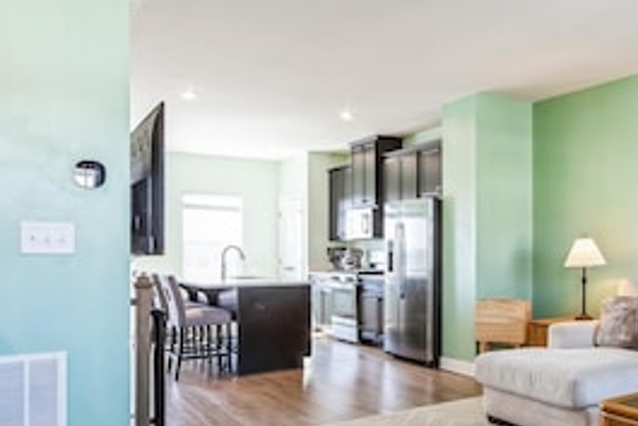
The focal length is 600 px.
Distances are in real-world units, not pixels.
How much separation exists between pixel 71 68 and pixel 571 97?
4.22m

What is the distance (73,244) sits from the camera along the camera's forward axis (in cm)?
256

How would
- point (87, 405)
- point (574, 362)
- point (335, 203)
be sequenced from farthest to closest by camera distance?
point (335, 203)
point (574, 362)
point (87, 405)

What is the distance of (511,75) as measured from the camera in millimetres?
4902

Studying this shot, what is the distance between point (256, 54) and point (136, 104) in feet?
7.76

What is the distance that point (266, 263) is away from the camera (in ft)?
32.9

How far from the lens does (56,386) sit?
2.50 metres

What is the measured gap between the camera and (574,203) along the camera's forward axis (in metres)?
5.17

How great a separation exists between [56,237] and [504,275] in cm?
401

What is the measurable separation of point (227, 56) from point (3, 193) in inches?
108

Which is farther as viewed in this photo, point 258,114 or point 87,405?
point 258,114

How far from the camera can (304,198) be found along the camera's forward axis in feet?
30.3

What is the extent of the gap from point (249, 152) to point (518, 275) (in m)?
5.08

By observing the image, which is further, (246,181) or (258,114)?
(246,181)

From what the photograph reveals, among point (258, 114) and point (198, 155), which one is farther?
point (198, 155)

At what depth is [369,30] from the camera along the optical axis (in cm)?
412

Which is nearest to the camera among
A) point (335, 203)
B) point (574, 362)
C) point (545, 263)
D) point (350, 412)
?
point (574, 362)

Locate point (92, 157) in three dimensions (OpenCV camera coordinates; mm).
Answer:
(-796, -194, 2602)

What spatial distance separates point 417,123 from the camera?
6.95 metres

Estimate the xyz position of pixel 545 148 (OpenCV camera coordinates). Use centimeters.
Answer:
(222, -64, 558)

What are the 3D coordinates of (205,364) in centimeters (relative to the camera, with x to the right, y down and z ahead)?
(-107, 160, 665)

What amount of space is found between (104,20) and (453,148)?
3802 millimetres

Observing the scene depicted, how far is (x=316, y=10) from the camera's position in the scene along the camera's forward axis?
3890 mm
